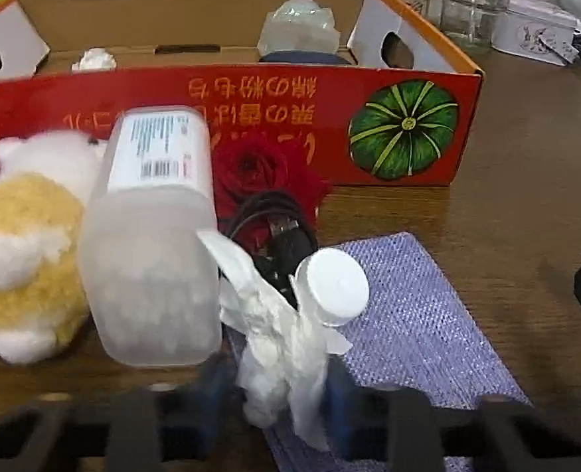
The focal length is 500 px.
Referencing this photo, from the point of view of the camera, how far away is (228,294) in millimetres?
135

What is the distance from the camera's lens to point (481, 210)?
0.263m

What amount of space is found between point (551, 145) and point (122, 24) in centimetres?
37.6

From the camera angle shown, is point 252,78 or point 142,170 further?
point 252,78

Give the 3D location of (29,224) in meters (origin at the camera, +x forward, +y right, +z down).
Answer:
(0.136, -0.079, -0.004)

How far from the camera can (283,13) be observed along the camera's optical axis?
0.354 meters

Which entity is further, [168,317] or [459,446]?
[168,317]

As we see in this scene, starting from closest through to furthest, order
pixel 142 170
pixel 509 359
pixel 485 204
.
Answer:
pixel 142 170, pixel 509 359, pixel 485 204

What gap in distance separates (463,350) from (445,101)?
0.414 feet

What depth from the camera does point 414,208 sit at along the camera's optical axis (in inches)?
10.22

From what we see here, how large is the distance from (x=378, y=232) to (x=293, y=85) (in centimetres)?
8.2

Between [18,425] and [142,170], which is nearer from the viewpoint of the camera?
[18,425]

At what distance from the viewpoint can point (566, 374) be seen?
0.179 meters

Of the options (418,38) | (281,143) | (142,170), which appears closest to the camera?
(142,170)

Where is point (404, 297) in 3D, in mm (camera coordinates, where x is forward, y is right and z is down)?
(204, 48, 26)

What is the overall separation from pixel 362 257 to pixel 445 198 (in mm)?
80

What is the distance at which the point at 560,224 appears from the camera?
0.260m

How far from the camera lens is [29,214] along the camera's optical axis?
13.8 cm

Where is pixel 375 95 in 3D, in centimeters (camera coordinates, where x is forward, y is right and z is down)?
(23.2, 4.1, -6.8)

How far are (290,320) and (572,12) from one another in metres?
0.660

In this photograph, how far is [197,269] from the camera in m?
0.148

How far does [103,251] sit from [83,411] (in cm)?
6.4

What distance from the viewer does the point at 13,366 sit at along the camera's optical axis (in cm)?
16.6
